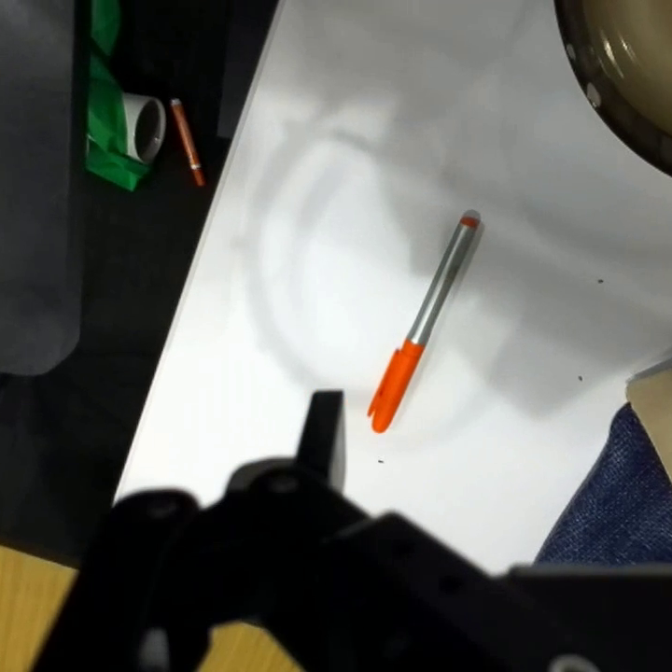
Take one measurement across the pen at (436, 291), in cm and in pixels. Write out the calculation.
Real span: about 13.9 cm
Edge pixels: (373, 428), (474, 211)
Apparent span = sqrt((474 - 373)^2 + (428 - 211)^2) = 239 px
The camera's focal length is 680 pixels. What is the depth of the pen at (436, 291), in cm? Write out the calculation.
Depth = focal length * real span / apparent span = 680 * 13.9 / 239 = 39.5 cm
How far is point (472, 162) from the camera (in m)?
0.353
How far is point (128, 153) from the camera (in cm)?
97.9
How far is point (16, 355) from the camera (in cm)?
29.6
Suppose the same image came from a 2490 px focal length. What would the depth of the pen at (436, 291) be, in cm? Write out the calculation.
Depth = focal length * real span / apparent span = 2490 * 13.9 / 239 = 144.8 cm
